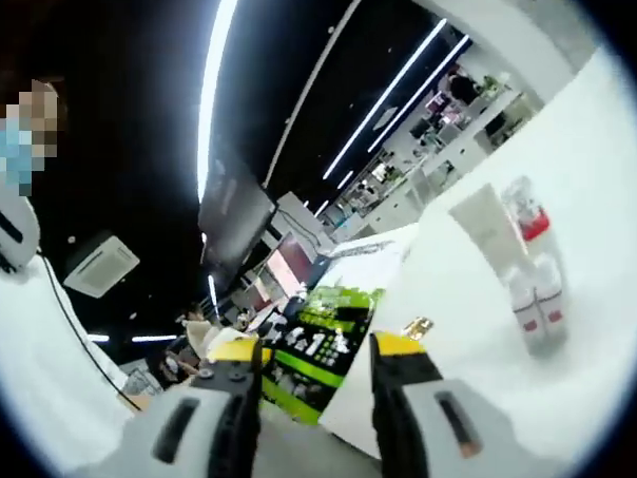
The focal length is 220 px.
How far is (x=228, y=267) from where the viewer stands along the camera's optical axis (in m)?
1.098

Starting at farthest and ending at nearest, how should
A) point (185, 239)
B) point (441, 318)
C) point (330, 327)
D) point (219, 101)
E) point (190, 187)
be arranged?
point (185, 239)
point (190, 187)
point (219, 101)
point (441, 318)
point (330, 327)

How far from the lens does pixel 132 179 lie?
1683mm

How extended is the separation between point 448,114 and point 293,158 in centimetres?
342.6

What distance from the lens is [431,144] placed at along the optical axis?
403.5cm

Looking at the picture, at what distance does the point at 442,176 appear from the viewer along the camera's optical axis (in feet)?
10.927

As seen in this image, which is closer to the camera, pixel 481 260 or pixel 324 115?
pixel 481 260

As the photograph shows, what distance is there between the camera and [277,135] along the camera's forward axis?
3.132 meters

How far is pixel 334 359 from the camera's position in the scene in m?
0.110

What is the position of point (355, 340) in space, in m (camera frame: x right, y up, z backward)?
(0.021, -0.055, -0.111)

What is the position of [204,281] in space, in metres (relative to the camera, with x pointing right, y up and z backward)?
(-2.739, -1.014, -4.746)

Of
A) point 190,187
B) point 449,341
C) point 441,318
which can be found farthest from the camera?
point 190,187

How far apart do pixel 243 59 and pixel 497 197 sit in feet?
7.879

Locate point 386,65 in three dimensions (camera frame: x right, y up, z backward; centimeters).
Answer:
(128.3, 322.9, -305.5)

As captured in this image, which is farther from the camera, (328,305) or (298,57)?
(298,57)

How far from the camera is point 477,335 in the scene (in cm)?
23.7

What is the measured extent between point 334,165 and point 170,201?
3.838 m

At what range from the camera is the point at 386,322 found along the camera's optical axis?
0.509 metres

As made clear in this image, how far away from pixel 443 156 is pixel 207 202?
2.625 meters

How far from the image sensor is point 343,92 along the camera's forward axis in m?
3.263

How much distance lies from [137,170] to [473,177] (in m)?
2.777

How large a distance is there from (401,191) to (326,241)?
197.7 centimetres

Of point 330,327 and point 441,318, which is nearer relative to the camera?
point 330,327
